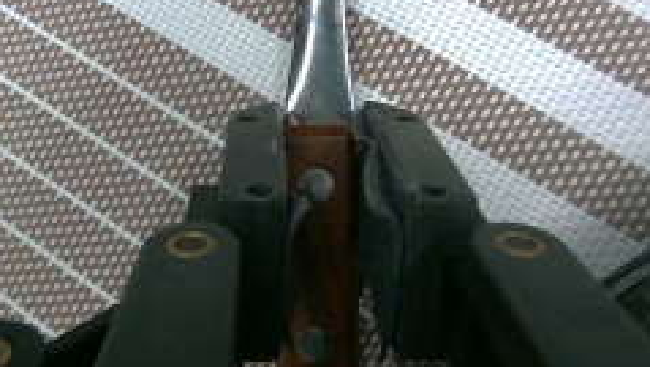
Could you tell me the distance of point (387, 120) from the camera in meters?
0.097

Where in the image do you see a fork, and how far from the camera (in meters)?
(319, 126), 0.101 meters

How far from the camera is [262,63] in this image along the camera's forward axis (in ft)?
0.381

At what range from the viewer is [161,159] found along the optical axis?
0.386 ft

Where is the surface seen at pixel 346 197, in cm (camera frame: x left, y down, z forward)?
(-0.3, 0.2, 9.7)

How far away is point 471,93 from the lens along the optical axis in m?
0.112

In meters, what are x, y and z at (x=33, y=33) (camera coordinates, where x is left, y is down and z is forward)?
(0.063, -0.032, 0.122)

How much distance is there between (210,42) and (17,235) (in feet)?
0.189

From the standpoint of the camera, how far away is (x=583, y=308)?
0.216ft

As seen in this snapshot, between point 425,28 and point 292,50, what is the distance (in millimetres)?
26

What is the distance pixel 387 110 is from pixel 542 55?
0.032 metres

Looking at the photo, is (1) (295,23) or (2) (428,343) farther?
(1) (295,23)

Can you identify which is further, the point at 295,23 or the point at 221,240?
the point at 295,23

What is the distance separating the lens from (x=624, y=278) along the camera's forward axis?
79mm

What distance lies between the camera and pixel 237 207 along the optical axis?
77 mm

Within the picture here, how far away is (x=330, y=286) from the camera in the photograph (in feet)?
0.311

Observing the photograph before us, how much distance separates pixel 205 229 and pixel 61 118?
6.3 cm
